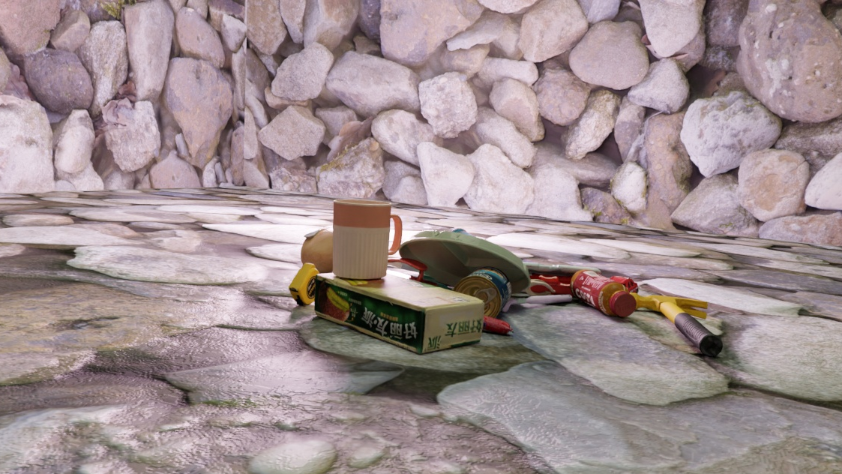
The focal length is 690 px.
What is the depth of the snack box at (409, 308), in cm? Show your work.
Edges: (314, 288), (481, 334)
Real size across the line of sight ≈ 24.2 cm
Size in pixels = sqrt((481 - 314)^2 + (334 - 288)^2) = 173 px
Depth = focal length * real size / size in pixels = 690 * 24.2 / 173 = 96.5 cm
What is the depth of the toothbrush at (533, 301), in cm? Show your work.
Edges: (503, 307), (572, 297)
Real size across the line of sight ≈ 12.1 cm
Size in pixels = sqrt((572 - 503)^2 + (307 - 297)^2) = 70 px
Depth = focal length * real size / size in pixels = 690 * 12.1 / 70 = 119.3 cm
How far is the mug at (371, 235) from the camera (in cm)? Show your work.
Edges: (367, 200), (367, 279)
Real size across the line of sight ≈ 11.6 cm
Size in pixels = 279 - 200 = 79 px
Depth = focal length * real size / size in pixels = 690 * 11.6 / 79 = 101.3 cm
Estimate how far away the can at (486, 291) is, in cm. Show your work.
Edges: (461, 278), (501, 312)
Real size across the line of sight ≈ 7.9 cm
Size in pixels = sqrt((501 - 461)^2 + (312 - 278)^2) = 52 px
Depth = focal length * real size / size in pixels = 690 * 7.9 / 52 = 104.8 cm
